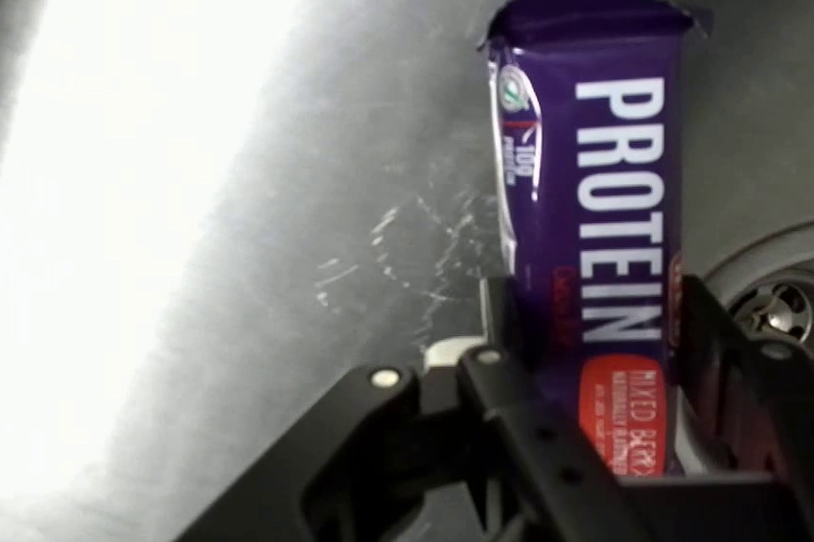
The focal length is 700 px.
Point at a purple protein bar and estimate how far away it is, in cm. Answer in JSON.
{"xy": [584, 43], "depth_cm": 13.0}
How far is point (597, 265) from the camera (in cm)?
14.4
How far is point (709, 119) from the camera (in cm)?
18.6
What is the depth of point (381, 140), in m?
0.18
